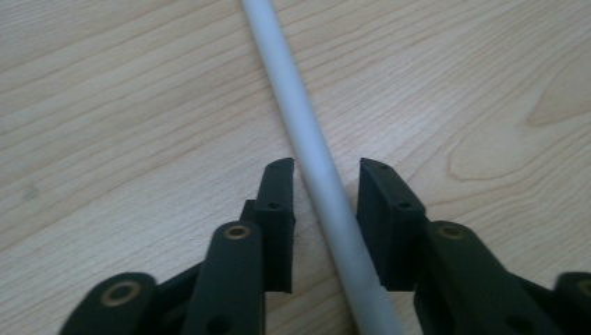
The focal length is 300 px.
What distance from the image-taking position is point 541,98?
133 millimetres

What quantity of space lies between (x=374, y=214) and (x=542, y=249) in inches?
3.20

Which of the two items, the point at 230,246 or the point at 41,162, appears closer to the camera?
the point at 230,246

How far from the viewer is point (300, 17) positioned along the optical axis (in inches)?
5.68

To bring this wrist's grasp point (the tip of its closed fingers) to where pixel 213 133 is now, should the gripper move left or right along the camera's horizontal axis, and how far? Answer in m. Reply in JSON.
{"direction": "left", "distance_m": 0.044}

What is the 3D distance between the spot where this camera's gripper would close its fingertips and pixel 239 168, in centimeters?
3.4

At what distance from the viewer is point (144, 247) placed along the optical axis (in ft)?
0.371

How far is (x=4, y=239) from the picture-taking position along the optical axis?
11.4 cm

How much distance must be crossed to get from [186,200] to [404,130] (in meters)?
0.094

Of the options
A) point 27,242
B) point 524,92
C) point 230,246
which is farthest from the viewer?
point 524,92

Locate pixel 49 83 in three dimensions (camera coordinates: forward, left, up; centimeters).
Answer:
(13.3, 10.9, 3.8)

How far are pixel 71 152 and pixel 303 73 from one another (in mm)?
103

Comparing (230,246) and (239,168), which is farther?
(239,168)

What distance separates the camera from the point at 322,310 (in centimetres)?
10.8

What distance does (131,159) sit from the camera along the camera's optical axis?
0.404ft

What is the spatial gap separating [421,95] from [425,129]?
0.016m

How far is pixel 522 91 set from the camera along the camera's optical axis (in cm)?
13.4

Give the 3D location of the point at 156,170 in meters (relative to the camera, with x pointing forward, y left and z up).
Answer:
(0.122, 0.056, -0.001)

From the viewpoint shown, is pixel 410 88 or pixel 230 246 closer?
pixel 230 246

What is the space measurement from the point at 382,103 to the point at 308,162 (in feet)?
0.147

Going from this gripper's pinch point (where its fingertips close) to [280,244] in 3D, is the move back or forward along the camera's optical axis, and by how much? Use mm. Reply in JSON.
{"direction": "back", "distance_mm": 40}

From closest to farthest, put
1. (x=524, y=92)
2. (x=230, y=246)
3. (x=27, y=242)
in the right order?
(x=230, y=246)
(x=27, y=242)
(x=524, y=92)

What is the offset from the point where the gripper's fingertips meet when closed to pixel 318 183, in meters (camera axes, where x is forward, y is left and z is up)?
(-0.013, 0.002, 0.002)

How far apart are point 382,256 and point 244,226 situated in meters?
0.036

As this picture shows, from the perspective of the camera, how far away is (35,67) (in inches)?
5.32

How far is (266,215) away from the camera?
72 millimetres

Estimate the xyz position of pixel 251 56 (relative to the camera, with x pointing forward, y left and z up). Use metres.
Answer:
(0.138, 0.020, 0.051)
